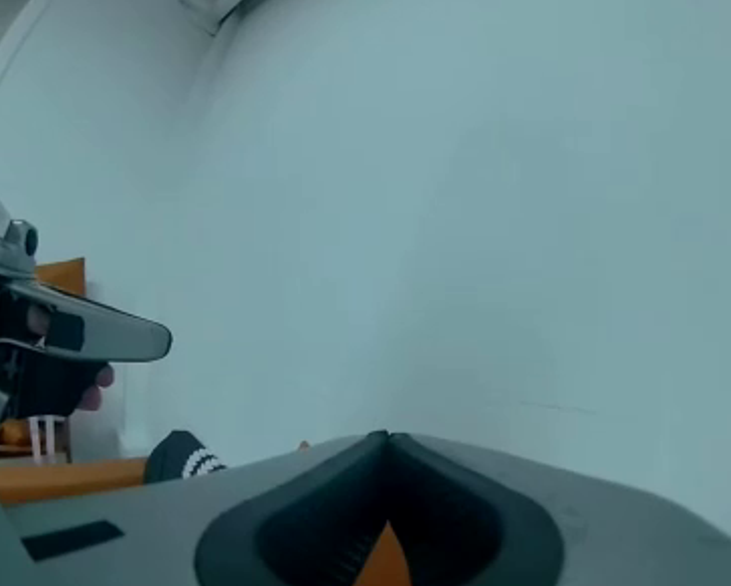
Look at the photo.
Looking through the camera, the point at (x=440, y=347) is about 46.1 centimeters away.
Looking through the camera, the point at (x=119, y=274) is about 127.4 centimeters away.
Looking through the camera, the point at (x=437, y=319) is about 47.0 centimeters away.
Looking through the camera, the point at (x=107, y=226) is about 122.5 centimeters away.
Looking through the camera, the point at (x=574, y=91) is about 37.4 centimeters away.
